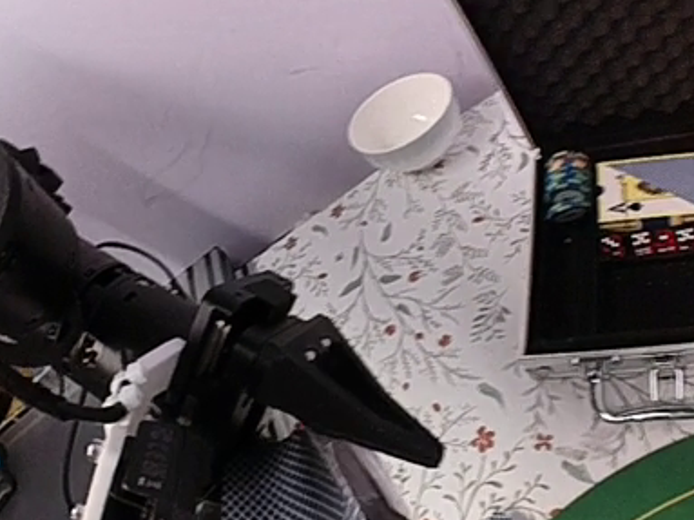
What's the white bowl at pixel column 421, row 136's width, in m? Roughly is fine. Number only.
0.11
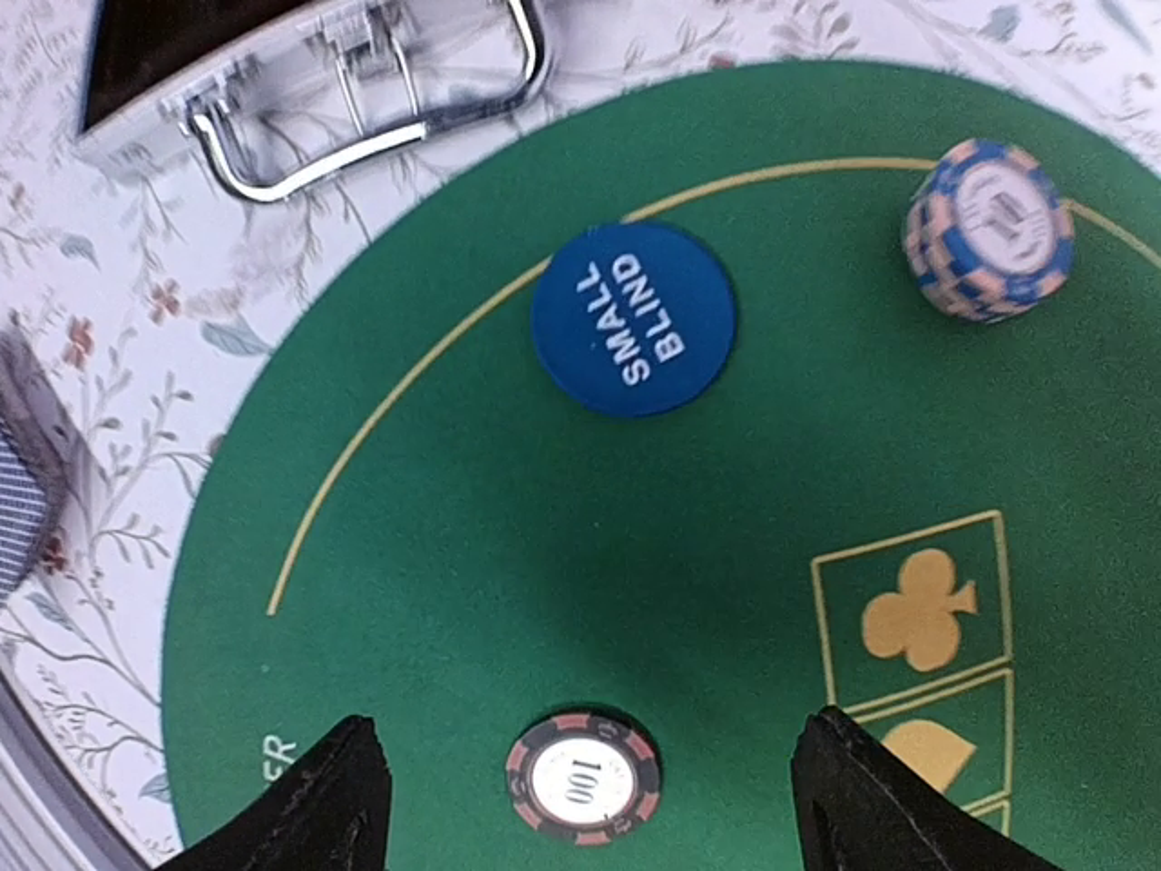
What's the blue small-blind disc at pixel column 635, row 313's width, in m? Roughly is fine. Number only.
0.05
